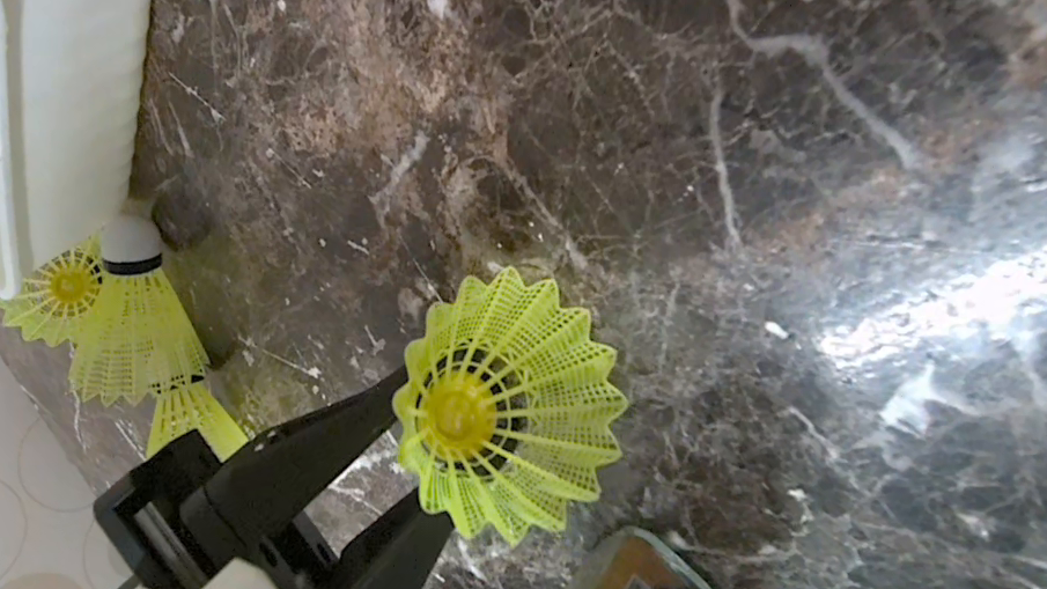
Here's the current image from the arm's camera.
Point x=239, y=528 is 8.4cm above the counter.
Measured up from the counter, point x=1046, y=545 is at 0.0cm.
